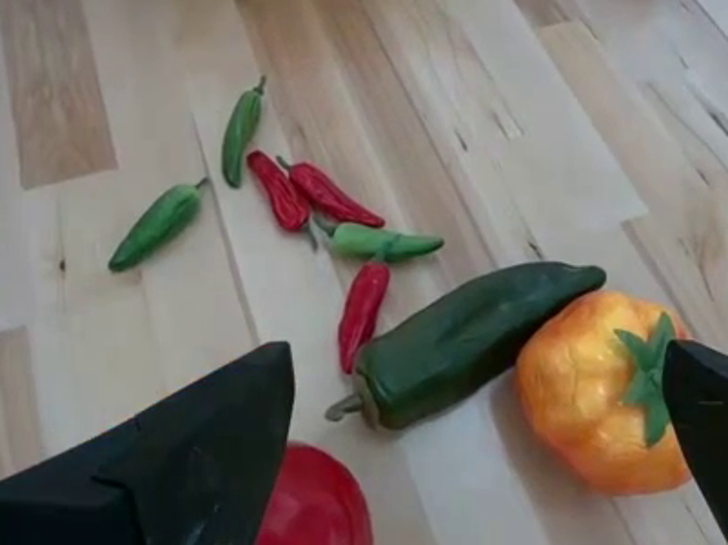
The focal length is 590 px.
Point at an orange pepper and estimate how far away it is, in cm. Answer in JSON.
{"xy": [589, 393], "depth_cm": 21.7}
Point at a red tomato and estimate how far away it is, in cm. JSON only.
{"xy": [314, 540], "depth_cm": 19.1}
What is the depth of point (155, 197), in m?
0.30
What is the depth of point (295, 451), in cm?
21.1
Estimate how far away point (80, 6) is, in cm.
35.7
